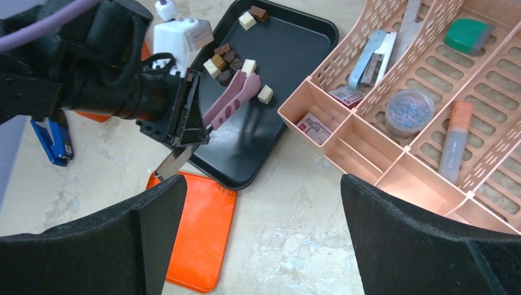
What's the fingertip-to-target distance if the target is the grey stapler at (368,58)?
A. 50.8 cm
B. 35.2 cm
B
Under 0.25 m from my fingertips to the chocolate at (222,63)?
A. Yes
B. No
B
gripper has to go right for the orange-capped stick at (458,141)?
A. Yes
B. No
A
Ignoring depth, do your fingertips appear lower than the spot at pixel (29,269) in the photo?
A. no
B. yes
A
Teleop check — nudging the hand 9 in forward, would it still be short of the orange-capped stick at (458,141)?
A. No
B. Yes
A
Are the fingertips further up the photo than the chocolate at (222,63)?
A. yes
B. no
B
